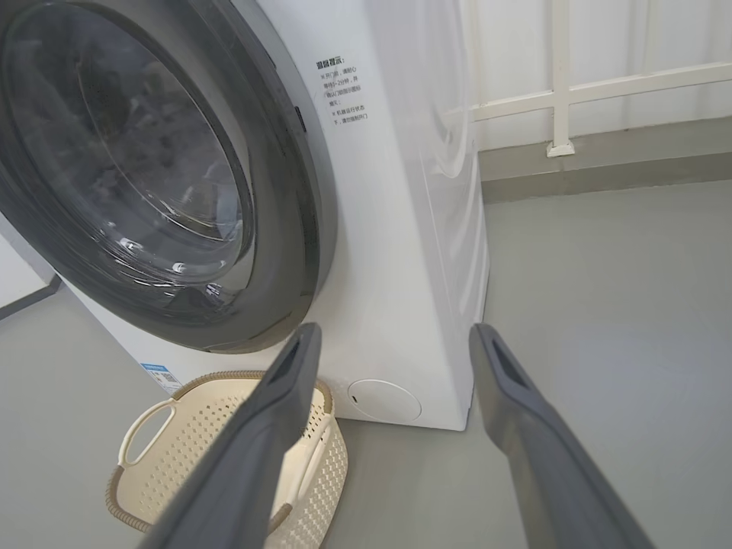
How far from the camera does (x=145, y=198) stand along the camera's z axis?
0.496 metres

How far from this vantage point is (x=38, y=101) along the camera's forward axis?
0.394 meters

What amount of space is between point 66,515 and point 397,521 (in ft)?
1.823

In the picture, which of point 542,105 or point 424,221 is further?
point 542,105

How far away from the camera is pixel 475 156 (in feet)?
1.949

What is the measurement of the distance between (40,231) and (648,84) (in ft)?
3.886

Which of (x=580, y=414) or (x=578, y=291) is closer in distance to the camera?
(x=580, y=414)

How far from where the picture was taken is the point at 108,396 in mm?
830

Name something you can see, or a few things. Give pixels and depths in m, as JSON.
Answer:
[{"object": "door", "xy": [299, 228], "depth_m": 0.310}, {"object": "white railing", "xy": [559, 77], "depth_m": 0.854}, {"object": "cream basket", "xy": [200, 426], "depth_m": 0.581}]

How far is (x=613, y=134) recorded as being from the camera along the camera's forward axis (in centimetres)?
98.1

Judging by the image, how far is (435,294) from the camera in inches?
14.49

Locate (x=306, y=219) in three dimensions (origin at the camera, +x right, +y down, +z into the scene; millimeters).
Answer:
(-47, -44, 302)

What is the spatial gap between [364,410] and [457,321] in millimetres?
192

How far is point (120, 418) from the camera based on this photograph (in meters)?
0.761

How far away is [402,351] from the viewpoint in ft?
1.391

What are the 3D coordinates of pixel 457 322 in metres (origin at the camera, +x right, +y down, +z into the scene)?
(0.114, 0.059, 0.449)

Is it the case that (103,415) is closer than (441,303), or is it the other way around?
(441,303)

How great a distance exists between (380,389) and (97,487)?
53.8 cm
